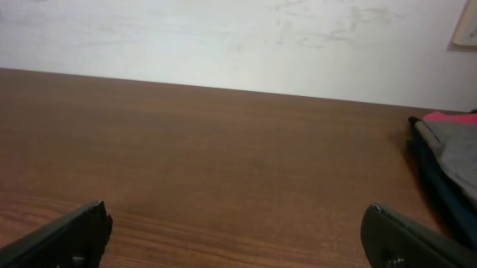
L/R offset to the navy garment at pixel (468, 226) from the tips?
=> 249 millimeters right
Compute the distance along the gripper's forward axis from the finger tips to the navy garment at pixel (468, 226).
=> 144 millimeters
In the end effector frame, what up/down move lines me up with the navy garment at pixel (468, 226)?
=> 157 millimeters down
